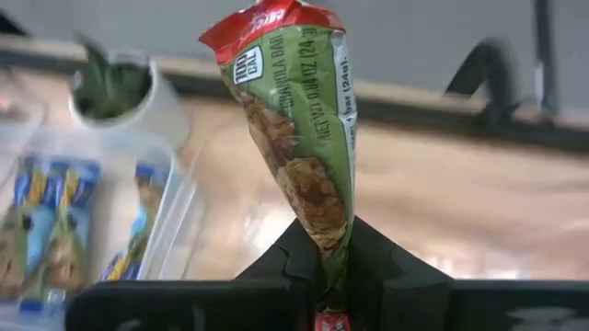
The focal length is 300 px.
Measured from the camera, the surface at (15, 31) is 378 millimeters away.
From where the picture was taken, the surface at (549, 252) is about 235 millimeters away.
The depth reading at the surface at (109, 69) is 239 millimeters.
